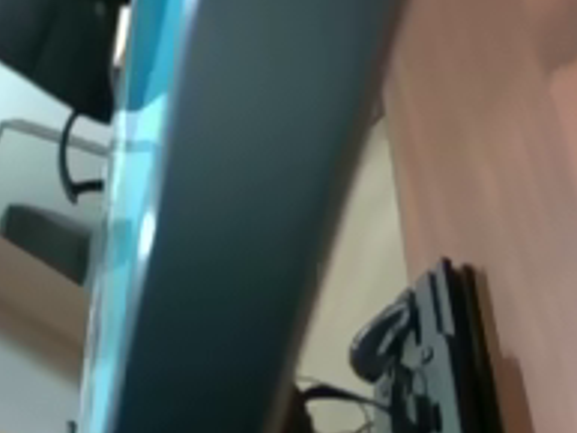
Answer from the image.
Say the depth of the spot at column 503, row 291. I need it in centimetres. 52.6
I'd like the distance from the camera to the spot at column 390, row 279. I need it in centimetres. 64.0
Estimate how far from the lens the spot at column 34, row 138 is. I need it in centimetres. 351.3
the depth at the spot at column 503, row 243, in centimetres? 53.6
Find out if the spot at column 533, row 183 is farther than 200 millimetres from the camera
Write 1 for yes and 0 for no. 1
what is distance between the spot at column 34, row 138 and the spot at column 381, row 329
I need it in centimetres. 312.7
